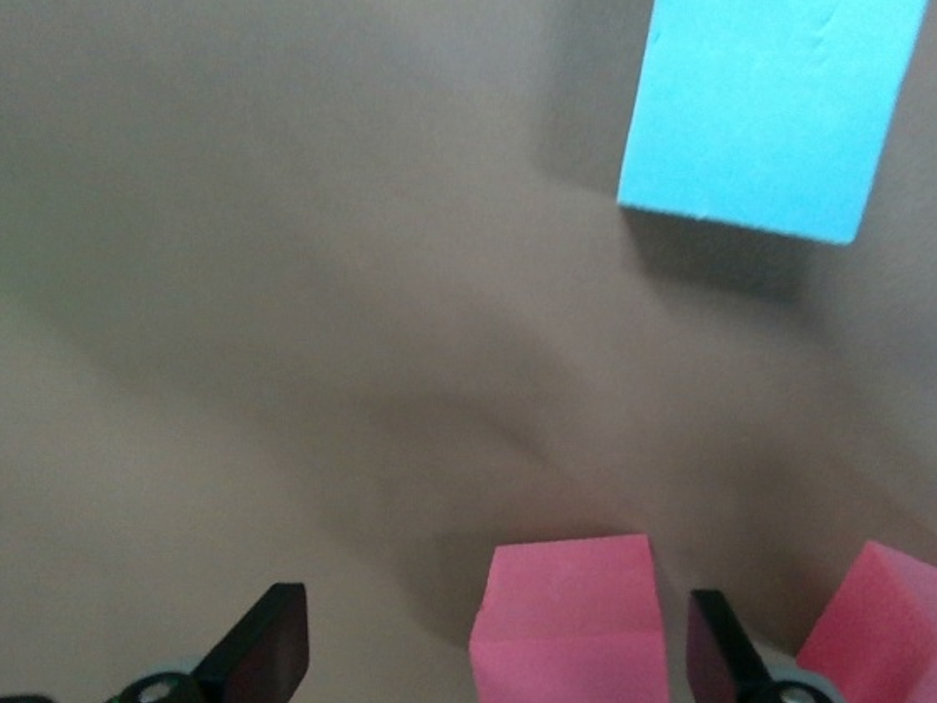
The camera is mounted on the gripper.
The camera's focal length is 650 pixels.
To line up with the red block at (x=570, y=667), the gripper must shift right.
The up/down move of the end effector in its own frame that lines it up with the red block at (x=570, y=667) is 23 mm down.
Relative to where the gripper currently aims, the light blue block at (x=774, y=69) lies 63 mm right and 133 mm up.
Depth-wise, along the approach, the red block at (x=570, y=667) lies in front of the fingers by 19 mm.
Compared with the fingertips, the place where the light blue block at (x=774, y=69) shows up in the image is higher.
